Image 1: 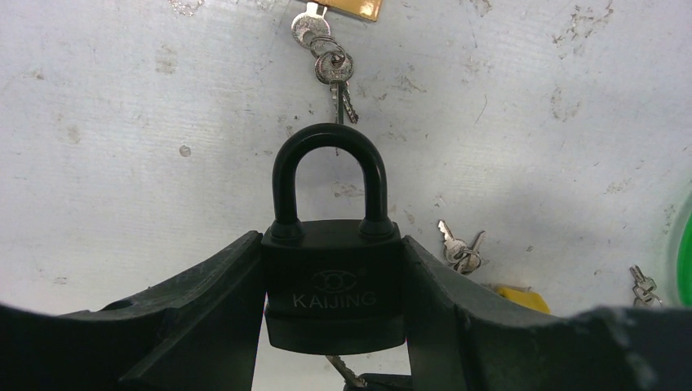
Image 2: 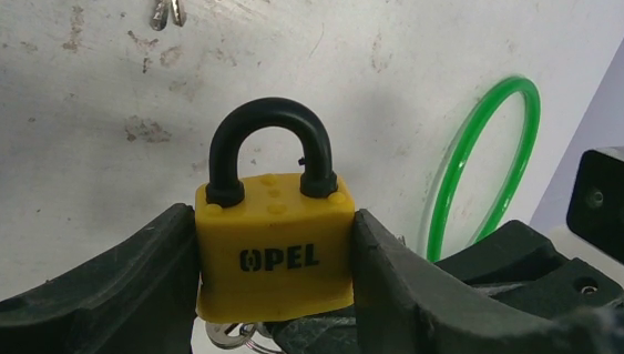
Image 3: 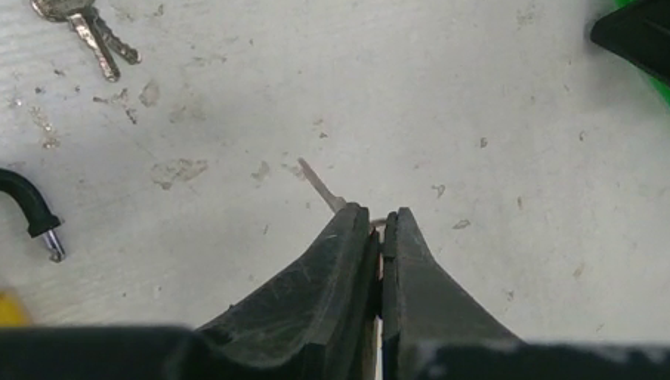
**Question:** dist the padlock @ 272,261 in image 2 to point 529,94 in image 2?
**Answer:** It's about 41.4 centimetres.

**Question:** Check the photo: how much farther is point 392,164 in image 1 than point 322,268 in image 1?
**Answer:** By about 10.1 centimetres.

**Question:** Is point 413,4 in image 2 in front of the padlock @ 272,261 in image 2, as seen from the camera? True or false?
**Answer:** false

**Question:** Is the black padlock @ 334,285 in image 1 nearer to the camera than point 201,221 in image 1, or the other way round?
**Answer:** I'd say the black padlock @ 334,285 in image 1.

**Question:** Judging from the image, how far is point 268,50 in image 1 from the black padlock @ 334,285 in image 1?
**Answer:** Around 13.2 centimetres.

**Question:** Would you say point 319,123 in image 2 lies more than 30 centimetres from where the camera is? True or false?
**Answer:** false

